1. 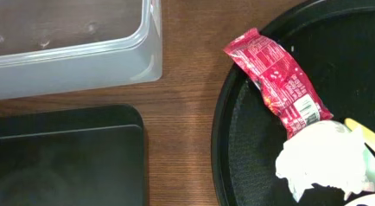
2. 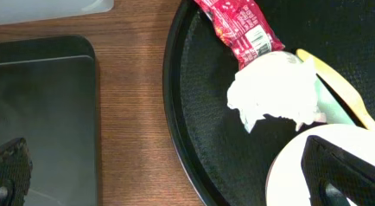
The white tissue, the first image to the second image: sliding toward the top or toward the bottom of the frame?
toward the top
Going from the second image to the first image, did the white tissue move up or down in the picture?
down
